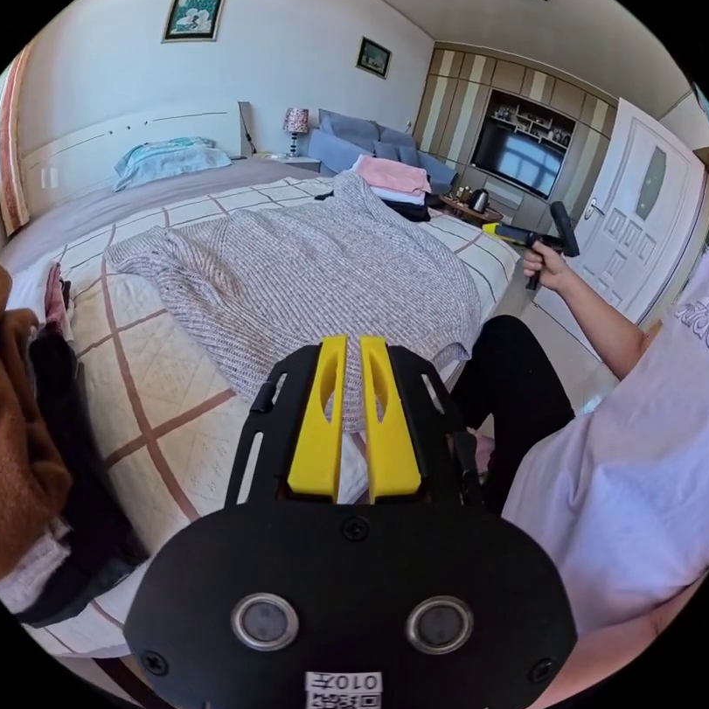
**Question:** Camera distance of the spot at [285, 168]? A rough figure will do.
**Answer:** Approx. 51 inches

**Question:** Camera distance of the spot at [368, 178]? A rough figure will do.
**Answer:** Approx. 31 inches

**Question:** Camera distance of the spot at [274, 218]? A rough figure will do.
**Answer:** Approx. 23 inches

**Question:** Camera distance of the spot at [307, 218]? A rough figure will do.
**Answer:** Approx. 25 inches

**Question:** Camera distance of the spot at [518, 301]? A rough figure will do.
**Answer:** Approx. 83 inches

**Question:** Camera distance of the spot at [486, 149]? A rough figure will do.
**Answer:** Approx. 106 inches

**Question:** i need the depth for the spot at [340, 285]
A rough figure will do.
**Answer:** Approx. 17 inches

